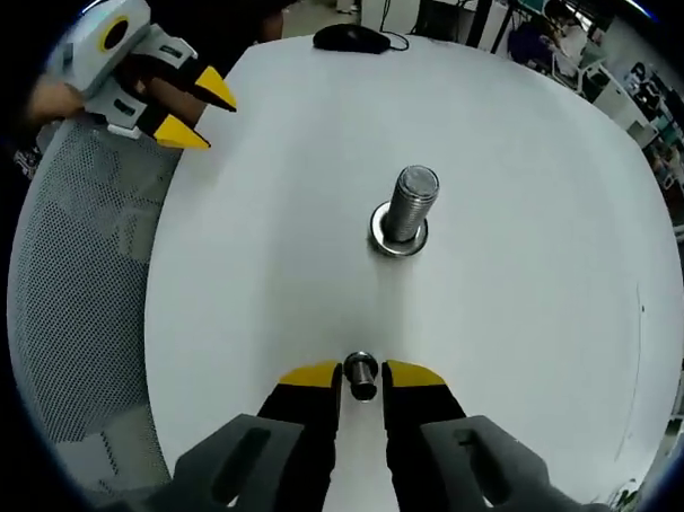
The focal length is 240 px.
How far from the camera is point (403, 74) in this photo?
0.742ft

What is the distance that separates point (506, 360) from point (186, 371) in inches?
9.54

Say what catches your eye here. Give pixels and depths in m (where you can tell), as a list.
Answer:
- white table (541, 270): 0.150 m
- small upright bolt (360, 374)

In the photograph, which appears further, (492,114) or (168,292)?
(492,114)

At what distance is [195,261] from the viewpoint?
16.5cm

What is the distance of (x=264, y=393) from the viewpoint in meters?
0.136

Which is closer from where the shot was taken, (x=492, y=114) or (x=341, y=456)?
(x=341, y=456)

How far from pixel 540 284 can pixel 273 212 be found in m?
0.225

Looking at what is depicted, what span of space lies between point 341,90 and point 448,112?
11.9 centimetres

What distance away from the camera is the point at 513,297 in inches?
5.73

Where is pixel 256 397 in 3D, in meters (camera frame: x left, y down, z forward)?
(0.059, 0.097, 0.134)

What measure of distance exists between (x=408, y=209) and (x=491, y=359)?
0.411 feet

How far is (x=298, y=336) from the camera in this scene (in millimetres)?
146

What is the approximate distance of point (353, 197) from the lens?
17.3 cm

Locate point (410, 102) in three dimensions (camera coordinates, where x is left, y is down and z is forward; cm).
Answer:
(-7.1, -16.5, 20.7)

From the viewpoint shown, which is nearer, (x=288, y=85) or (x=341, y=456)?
(x=341, y=456)

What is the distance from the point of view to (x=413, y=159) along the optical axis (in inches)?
7.20

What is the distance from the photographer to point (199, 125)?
0.710 feet
